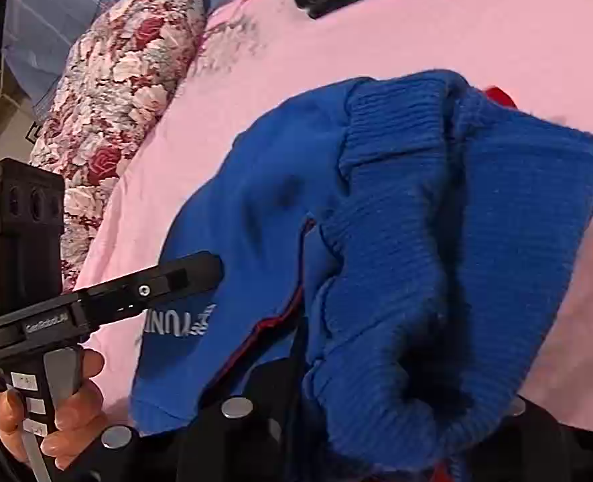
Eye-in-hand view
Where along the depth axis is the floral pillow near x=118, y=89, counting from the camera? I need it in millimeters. 676 millimeters
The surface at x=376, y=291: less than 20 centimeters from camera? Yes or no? yes
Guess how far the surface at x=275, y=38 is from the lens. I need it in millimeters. 478 millimeters
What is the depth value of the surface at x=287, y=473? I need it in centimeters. 6.9 centimeters
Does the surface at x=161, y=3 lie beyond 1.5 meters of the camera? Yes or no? no
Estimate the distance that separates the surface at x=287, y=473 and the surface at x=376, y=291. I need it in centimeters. 4.1 centimeters
